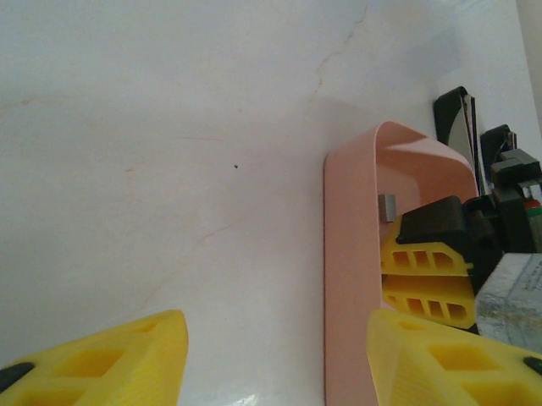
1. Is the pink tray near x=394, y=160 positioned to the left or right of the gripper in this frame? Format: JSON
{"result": "right"}
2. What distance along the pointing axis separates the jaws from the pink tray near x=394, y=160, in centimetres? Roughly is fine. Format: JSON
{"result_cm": 16}
